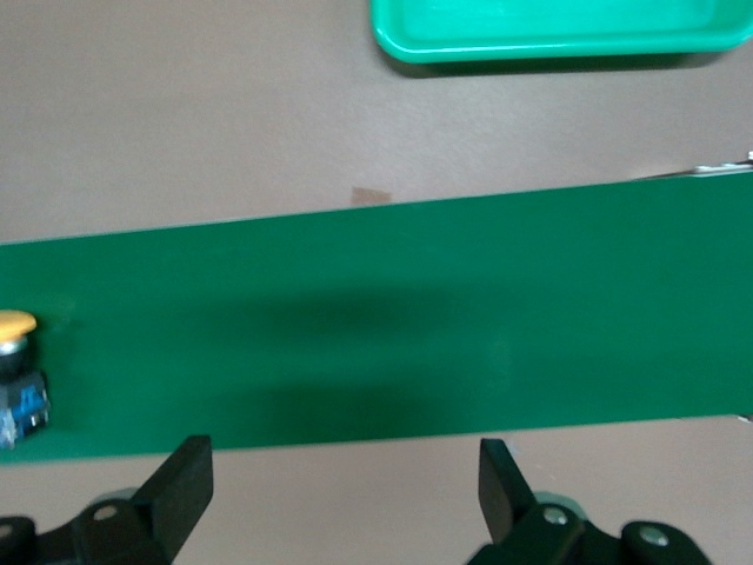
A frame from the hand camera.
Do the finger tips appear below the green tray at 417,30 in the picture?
Yes
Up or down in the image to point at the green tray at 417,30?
Up
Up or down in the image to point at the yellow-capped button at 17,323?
Up
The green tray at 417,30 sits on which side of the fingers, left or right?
Right
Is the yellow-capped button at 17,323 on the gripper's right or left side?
Left
